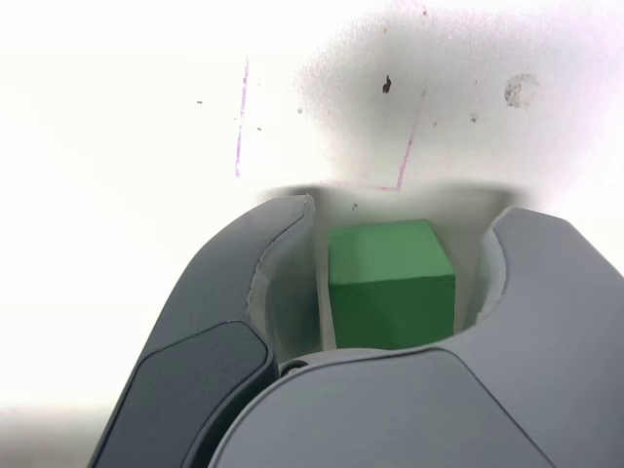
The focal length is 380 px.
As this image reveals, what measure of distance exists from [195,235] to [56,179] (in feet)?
0.194

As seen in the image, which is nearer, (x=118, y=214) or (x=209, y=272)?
(x=209, y=272)

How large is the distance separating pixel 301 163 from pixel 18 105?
0.350ft

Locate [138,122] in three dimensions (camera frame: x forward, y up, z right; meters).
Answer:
(0.139, 0.041, -0.063)

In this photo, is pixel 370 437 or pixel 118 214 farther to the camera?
pixel 118 214

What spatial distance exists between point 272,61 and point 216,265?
7.6 centimetres

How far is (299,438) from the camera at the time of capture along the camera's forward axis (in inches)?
2.07

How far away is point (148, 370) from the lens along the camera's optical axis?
0.069m

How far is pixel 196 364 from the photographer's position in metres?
0.069

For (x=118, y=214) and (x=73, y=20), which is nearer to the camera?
(x=73, y=20)

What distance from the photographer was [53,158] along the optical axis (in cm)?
14.8

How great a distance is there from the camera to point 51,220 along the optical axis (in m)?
0.160

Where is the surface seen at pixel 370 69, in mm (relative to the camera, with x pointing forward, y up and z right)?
(127, 55, 20)

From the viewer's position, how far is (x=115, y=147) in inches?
5.67

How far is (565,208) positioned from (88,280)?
0.204 meters

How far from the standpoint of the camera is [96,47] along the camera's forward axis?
0.421 ft

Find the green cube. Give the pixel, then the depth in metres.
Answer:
[390,282], 0.119 metres

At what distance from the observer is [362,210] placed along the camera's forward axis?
0.492ft
